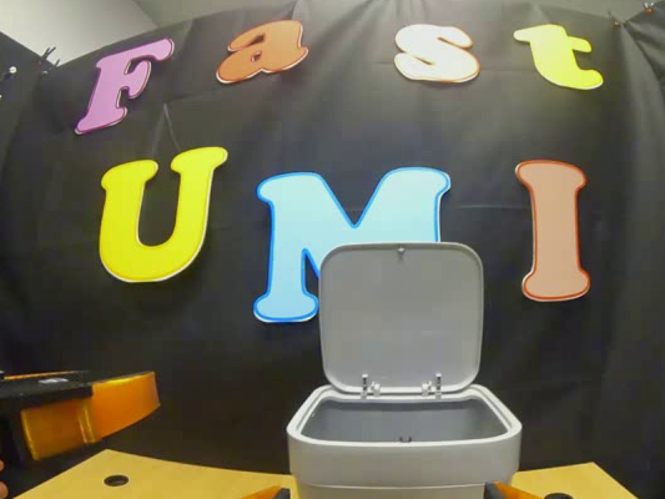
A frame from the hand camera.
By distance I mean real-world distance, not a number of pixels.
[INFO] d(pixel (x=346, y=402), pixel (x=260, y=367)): 29.5 cm
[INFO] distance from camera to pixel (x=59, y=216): 79.2 cm
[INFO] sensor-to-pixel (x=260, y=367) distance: 68.3 cm
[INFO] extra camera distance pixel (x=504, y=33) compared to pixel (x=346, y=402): 32.6 cm
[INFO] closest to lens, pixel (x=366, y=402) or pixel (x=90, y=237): Pixel (x=366, y=402)
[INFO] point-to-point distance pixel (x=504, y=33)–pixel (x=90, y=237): 107.0 cm
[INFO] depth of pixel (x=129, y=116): 83.6 cm
